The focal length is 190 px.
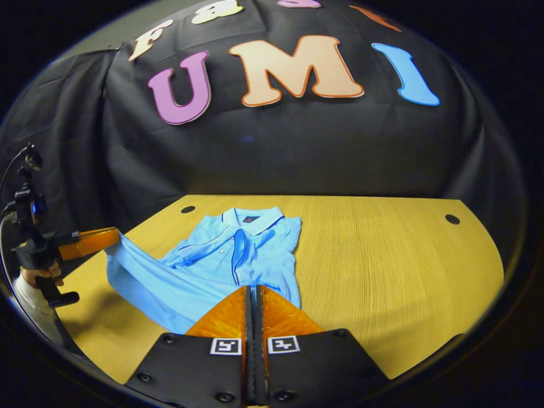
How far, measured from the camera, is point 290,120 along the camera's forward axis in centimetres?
48.0

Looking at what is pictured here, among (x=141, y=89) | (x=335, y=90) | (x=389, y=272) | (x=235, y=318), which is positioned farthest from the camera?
(x=141, y=89)

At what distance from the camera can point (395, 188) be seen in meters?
0.499

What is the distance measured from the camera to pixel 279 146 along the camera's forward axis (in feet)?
1.740

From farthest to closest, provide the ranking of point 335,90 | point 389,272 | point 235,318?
1. point 335,90
2. point 389,272
3. point 235,318

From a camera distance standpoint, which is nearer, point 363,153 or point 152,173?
point 363,153

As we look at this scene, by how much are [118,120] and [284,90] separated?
2.539 ft

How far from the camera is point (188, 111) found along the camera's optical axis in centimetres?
50.1

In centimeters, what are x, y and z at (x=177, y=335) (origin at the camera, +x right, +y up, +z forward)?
(-4.2, -7.1, 5.4)

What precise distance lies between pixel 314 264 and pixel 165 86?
0.797m

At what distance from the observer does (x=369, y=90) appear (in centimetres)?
37.1

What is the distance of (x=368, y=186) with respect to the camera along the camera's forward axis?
52.7cm

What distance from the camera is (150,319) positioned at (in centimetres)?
18.9

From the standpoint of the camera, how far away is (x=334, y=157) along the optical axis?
1.670 ft

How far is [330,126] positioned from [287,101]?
14.8 cm

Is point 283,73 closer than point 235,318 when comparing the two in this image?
No

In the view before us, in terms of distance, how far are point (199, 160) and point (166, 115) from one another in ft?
0.808

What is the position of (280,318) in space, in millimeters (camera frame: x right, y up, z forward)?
(7, -76, 88)

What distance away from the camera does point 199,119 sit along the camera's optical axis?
0.519m

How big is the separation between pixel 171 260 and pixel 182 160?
46.1cm

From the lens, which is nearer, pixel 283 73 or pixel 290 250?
pixel 290 250

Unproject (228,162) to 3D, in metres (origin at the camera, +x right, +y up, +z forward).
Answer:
(-0.148, 0.161, 0.596)

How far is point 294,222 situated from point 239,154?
12.42 inches
